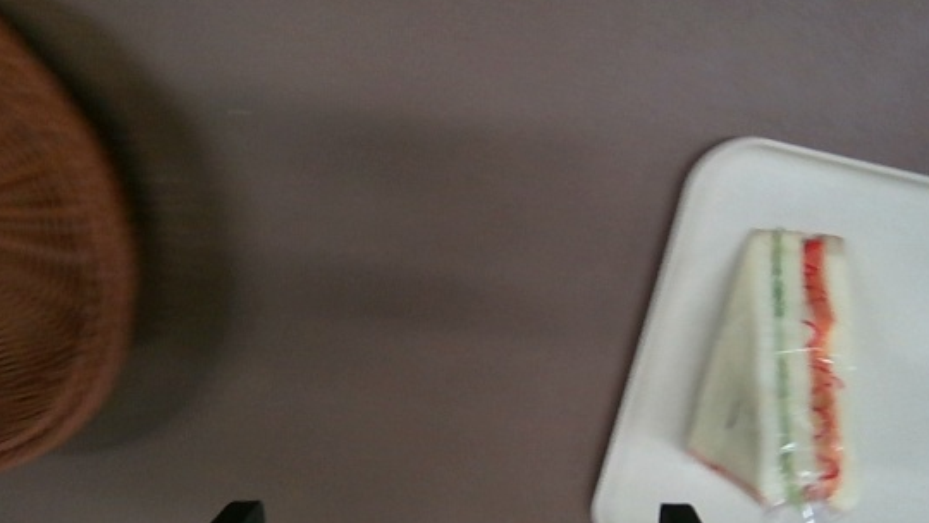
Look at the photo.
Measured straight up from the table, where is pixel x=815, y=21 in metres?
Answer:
It's 0.000 metres up.
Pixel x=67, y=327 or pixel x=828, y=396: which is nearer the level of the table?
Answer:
It's pixel x=67, y=327.
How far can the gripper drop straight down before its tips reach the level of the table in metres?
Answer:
The tips are 0.233 metres up.
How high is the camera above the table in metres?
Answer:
The camera is at 0.372 metres.
